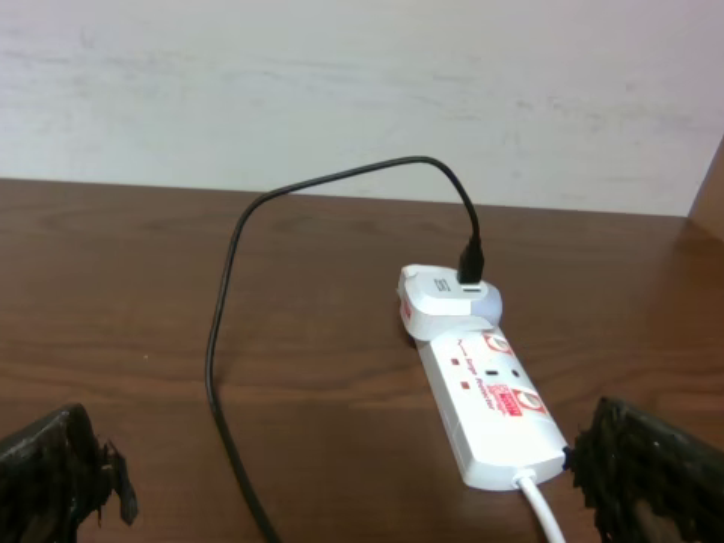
the depth at the point at [388, 190]? 63.3 centimetres
From the camera, how far is the point at [288, 481]? 27.0 centimetres
Estimate the camera's range to the point at [94, 165]. 56.7 centimetres
For this image, is the point at [584, 59] less than 29 centimetres away from the camera? nope
Compared with the pale wall seen at [308, 91], is the socket seen at [495, 398] closer to the camera? yep
Distance from the pale wall seen at [308, 91] to the socket seen at [495, 398]? 40.5 centimetres
Camera-wise, the point at [21, 32] or the point at [424, 492], which is closer? the point at [424, 492]
How far off is the point at [584, 59] from the point at [288, 481]? 56.1 centimetres
